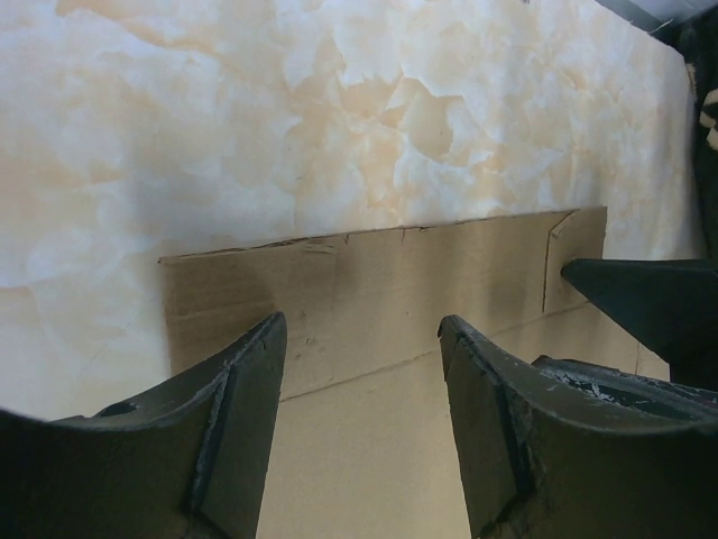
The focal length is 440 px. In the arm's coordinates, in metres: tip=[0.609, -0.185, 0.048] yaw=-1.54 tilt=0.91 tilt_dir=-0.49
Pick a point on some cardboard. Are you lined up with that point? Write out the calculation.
Cardboard: at (365, 298)
Going straight down, the gripper lands at: (334, 314)
Offset right in the image ≈ 0.014 m
Offset up in the image ≈ 0.005 m
Image right, in the arm's axes = (cos(yaw), sin(yaw)) = (cos(-1.54), sin(-1.54)) = (0.031, -1.000)
Image up, in the arm's axes = (-sin(yaw), cos(yaw)) = (1.000, 0.031)
Move = offset right * image right + offset up * image up = 0.014 * (0.031, -1.000) + 0.005 * (1.000, 0.031) = (0.005, -0.014) m
Goal = tip + move = (0.609, -0.185) + (0.005, -0.014) = (0.614, -0.199) m
Length of the move = sqrt(0.005^2 + (-0.014)^2) = 0.015 m
Lined up (within 0.02 m)? 0.015 < 0.02, so yes
